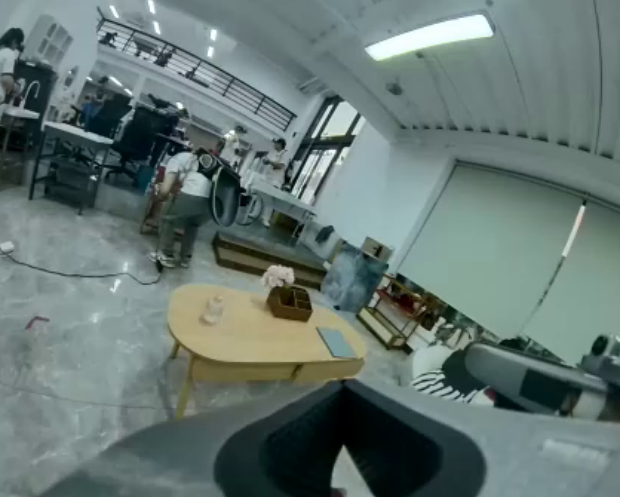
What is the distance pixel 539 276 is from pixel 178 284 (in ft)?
10.652

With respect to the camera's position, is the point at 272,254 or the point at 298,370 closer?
the point at 298,370

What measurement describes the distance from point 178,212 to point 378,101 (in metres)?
2.933

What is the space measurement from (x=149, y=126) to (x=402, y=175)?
3.577 metres

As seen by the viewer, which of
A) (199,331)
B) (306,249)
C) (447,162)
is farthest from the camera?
(306,249)

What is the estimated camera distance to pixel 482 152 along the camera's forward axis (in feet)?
6.802

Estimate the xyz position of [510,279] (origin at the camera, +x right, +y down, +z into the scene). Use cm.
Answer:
(202.5, 28.6, 174.6)

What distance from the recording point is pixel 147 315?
3.868 feet

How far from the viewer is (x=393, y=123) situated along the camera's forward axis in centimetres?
309.6

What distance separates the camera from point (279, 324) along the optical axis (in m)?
0.987

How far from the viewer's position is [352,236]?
3.444 meters

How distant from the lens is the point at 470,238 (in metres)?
2.192

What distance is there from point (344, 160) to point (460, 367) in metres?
3.790

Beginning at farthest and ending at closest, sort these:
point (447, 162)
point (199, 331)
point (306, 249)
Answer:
point (306, 249) → point (447, 162) → point (199, 331)

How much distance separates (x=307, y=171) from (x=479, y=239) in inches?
174.79

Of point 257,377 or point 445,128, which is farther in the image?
point 445,128

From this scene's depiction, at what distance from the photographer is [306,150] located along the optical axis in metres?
5.915

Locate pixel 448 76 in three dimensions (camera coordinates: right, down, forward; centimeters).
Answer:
(128.7, -171.3, 166.0)

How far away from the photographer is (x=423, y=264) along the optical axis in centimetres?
257.9

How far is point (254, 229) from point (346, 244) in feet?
4.962

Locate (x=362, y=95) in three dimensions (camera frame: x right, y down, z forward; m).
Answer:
(0.681, -2.133, 2.754)

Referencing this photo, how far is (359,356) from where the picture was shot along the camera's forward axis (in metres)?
0.985

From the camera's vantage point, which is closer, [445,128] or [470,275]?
[470,275]
